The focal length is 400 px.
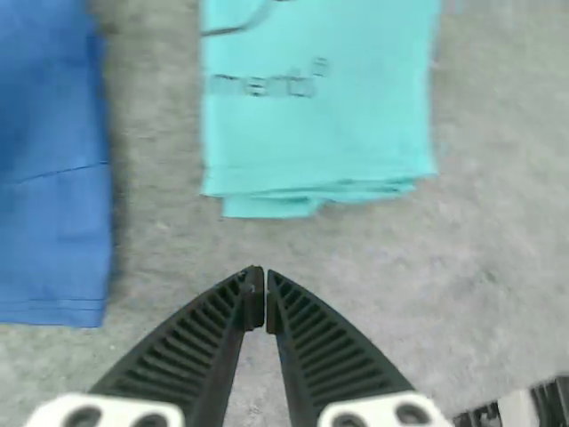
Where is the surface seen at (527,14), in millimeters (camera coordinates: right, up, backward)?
(176, 150, -301)

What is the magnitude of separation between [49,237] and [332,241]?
0.187 metres

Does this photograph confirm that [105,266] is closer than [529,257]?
Yes

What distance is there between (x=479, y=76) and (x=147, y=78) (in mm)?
235

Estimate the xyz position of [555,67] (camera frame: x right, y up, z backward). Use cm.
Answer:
(20.1, 11.3, -30.8)

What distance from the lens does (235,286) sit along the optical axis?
4.99 inches

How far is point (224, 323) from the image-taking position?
0.108 meters

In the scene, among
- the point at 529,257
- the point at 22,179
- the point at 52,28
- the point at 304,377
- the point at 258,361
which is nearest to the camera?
the point at 304,377

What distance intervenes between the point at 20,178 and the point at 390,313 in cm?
26.8

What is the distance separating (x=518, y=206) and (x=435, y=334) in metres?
0.119

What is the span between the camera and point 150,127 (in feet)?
0.857

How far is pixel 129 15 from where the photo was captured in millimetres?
253

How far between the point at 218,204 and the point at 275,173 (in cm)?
4.9

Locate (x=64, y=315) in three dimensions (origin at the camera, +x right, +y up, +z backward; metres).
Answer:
(-0.148, -0.066, -0.261)

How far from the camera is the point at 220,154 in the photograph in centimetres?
24.8

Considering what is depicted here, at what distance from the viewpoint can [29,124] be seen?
24.3 cm

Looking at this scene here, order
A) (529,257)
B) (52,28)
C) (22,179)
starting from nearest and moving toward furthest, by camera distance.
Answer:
(52,28) < (22,179) < (529,257)

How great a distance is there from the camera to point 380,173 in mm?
258

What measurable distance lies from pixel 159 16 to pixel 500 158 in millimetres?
262

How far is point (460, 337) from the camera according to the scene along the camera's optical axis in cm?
31.5

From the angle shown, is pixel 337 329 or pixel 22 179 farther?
pixel 22 179

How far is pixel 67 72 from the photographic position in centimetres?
23.8
